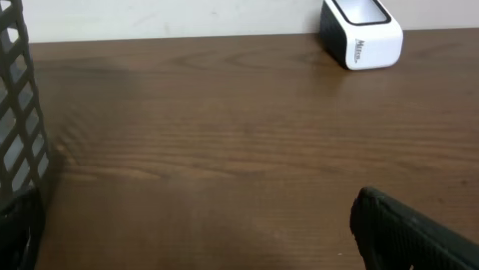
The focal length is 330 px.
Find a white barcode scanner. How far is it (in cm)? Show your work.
Location: (360, 29)
Edges: (318, 30), (402, 30)
Size in the image = 402 − 318 = 84 px
Actual size ≈ 12.2 cm
Depth = focal length × actual size / size in the image = 330 × 12.2 / 84 = 47.9 cm
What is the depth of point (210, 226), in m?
0.267
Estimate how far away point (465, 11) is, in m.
0.584
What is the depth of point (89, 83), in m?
0.469
